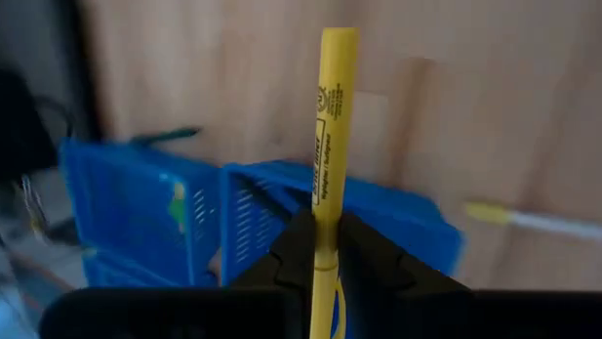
[request] The bins at (280, 206) further away than the pencil at (329, 143)? Reply YES or NO.
[reply] YES
[request] What is the true 3D distance from pixel (386, 57) to the pencil at (329, 143)? Tell me briefly.
[reply] The actual distance between pixel (386, 57) and the pencil at (329, 143) is close to 14.2 cm.
[request] Looking at this photo, is pixel (391, 47) farther from the camera than pixel (24, 13)? Reply YES or NO.
[reply] NO
[request] Depth of pixel (392, 184) from the viewer? Tell me briefly.
[reply] Pixel (392, 184) is at a depth of 22.8 cm.
